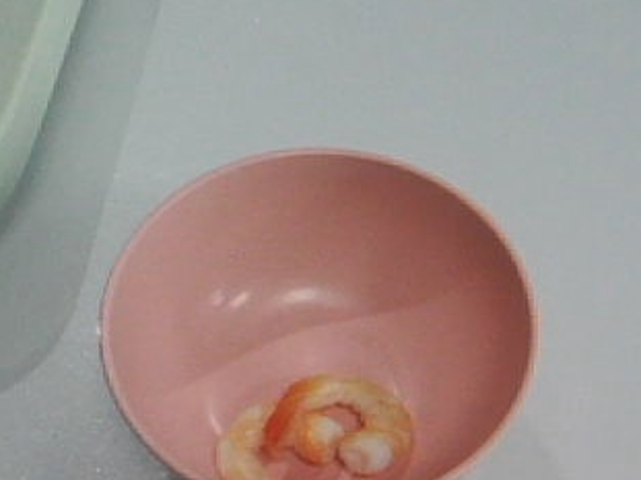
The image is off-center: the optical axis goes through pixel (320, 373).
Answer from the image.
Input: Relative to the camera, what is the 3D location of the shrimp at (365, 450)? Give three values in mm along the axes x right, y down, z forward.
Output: (14, 25, 328)
